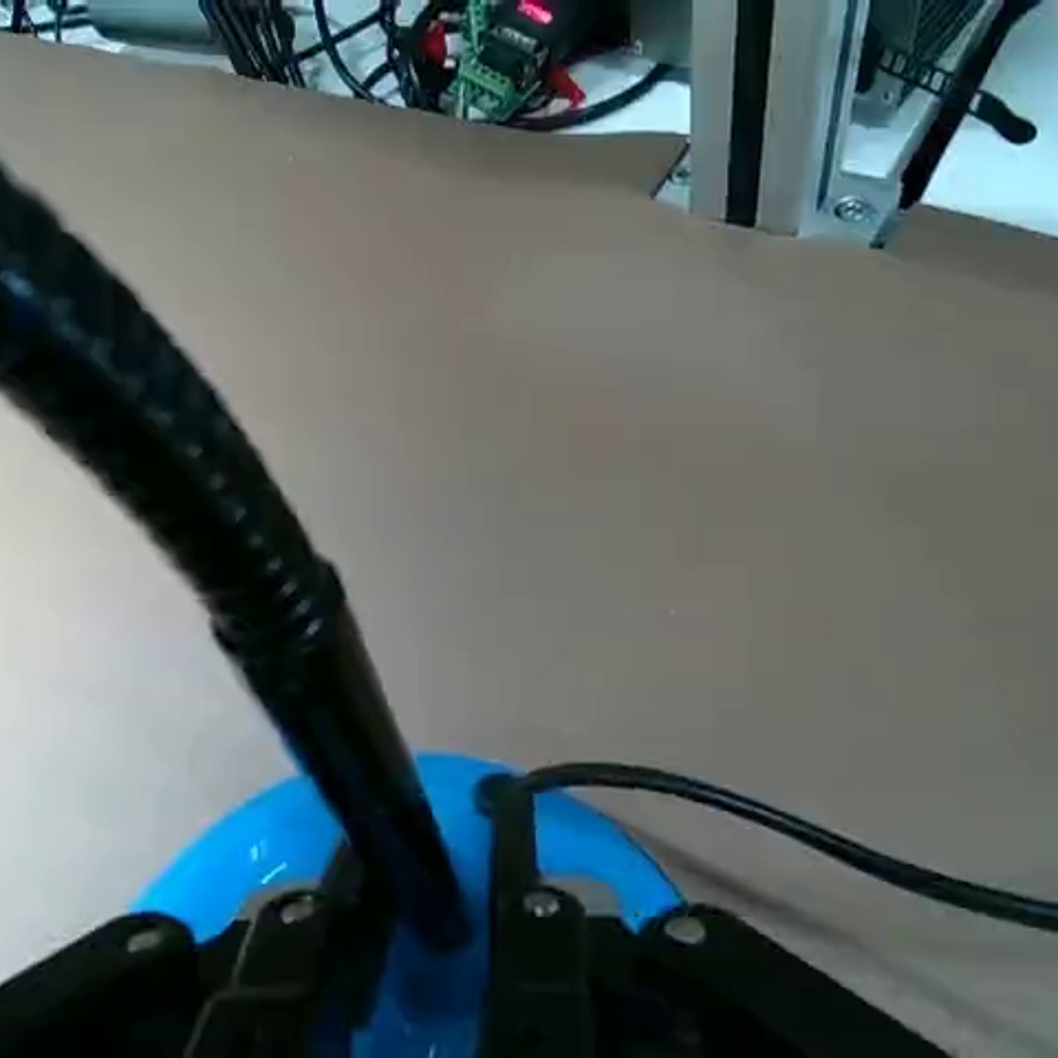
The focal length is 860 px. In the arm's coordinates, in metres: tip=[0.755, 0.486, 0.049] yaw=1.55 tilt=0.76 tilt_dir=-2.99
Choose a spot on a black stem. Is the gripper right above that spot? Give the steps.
Black stem: at (186, 532)
Where the gripper would land: (449, 831)
Gap right in the picture ≈ 0.004 m
Gap up in the picture ≈ -0.011 m (measured in the arm's xy plane; from this camera angle, the point appears above the landing spot)
Picture right, in the arm's axes = (cos(yaw), sin(yaw)) = (cos(1.55), sin(1.55)) = (0.021, 1.000)
Picture up, in the arm's axes = (-sin(yaw), cos(yaw)) = (-1.000, 0.021)
Move = gap right * picture right + gap up * picture up = 0.004 * (0.021, 1.000) + (-0.011) * (-1.000, 0.021) = (0.011, 0.004) m
Goal = tip + move = (0.755, 0.486) + (0.011, 0.004) = (0.766, 0.490) m
Distance to move = sqrt(0.011^2 + 0.004^2) = 0.012 m
Lined up (within 0.02 m)? 0.012 < 0.02, so yes
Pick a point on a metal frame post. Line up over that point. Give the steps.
Metal frame post: at (783, 113)
Where the gripper would land: (449, 831)
Gap right in the picture ≈ 0.096 m
Gap up in the picture ≈ 0.198 m
Picture right, in the arm's axes = (cos(yaw), sin(yaw)) = (cos(1.55), sin(1.55)) = (0.021, 1.000)
Picture up, in the arm's axes = (-sin(yaw), cos(yaw)) = (-1.000, 0.021)
Move = gap right * picture right + gap up * picture up = 0.096 * (0.021, 1.000) + 0.198 * (-1.000, 0.021) = (-0.196, 0.100) m
Goal = tip + move = (0.755, 0.486) + (-0.196, 0.100) = (0.559, 0.586) m
Distance to move = sqrt((-0.196)^2 + 0.100^2) = 0.220 m
Lined up before moving (within 0.02 m)? 0.220 >= 0.02, so no
